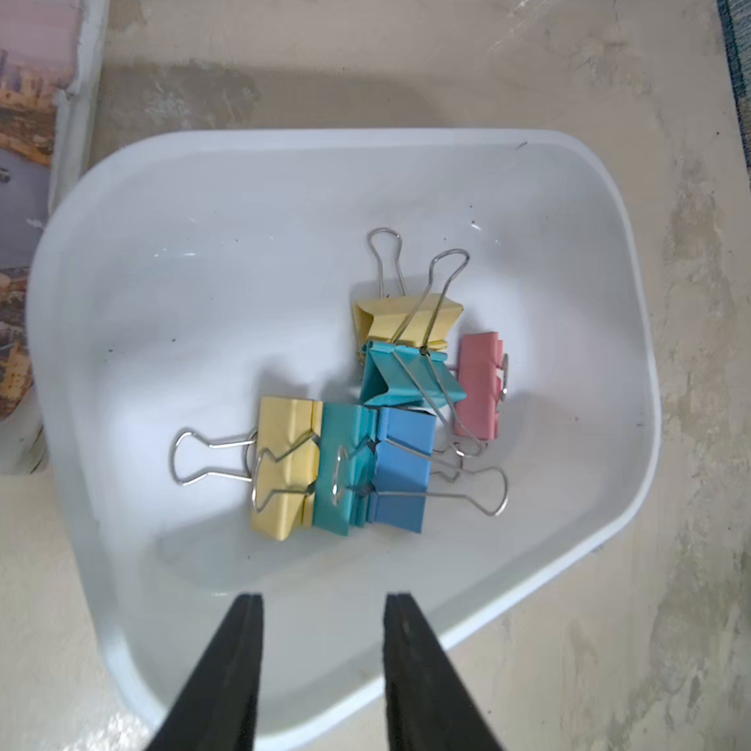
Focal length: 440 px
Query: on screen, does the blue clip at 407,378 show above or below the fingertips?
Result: above
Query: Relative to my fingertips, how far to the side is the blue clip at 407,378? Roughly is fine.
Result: right: 4 centimeters
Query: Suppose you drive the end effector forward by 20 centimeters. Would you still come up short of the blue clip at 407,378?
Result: no
